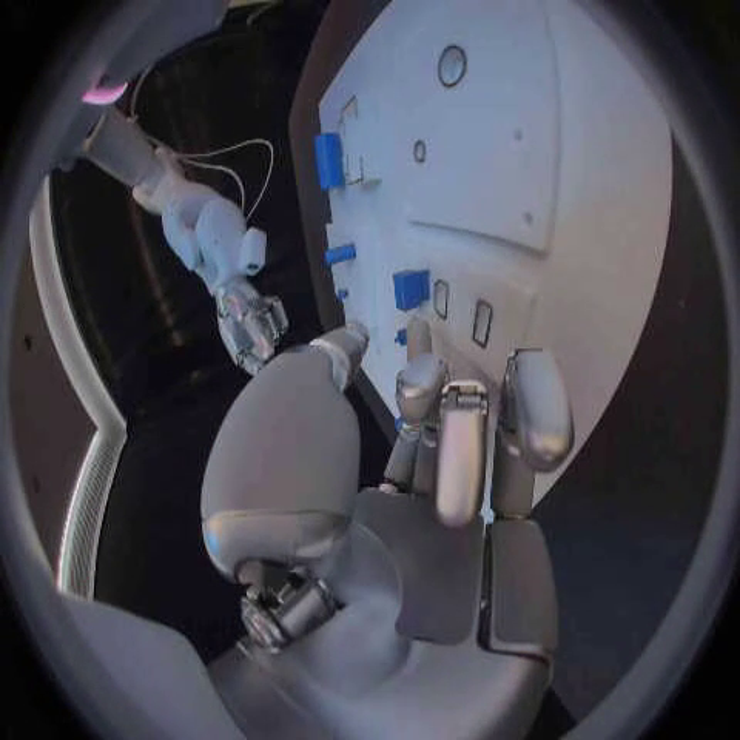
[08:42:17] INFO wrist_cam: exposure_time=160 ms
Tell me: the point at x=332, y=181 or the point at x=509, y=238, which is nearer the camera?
The point at x=509, y=238
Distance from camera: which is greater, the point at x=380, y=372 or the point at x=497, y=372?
The point at x=380, y=372
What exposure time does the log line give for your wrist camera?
160 ms
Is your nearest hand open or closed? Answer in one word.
Open
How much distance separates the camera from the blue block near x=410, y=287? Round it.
~0.14 m
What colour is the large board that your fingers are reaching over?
The large board is white.
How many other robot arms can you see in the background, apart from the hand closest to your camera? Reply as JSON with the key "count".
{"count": 1}
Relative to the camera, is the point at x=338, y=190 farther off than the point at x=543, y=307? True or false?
True
